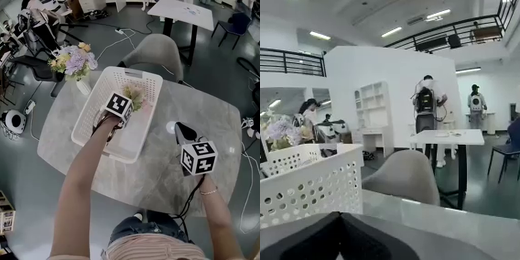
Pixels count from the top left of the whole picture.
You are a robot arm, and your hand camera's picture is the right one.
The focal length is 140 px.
1. Based on this photo, what's the distance between pixel (322, 69) and pixel (406, 61), in metres?
3.15 metres
2. How long would a straight line from pixel (271, 62) to pixel (362, 113) be, in metres?
3.28 metres
3. Pixel (322, 69) vs pixel (406, 61), which is nearer the lens?
pixel (406, 61)
4. Find the depth of pixel (419, 165). Report lengths in metres.
0.73 metres
5. Less than 2 metres between the lens and pixel (319, 25)? Yes or no?
no
6. Does pixel (362, 113) sit beyond the 2 metres mark from the camera? Yes or no?
yes
